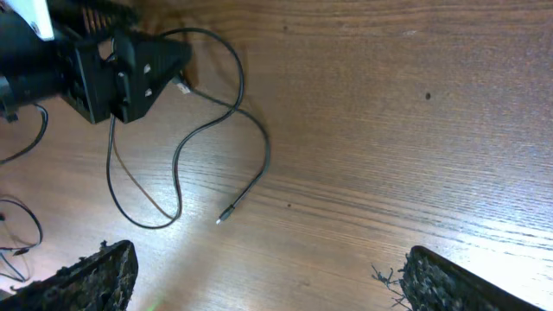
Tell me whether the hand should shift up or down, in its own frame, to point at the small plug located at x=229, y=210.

Down.

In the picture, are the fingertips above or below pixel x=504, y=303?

Above.

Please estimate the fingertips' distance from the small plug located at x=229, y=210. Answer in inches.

Approximately 9.3 in.

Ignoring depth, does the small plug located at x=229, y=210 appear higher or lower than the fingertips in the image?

Higher.

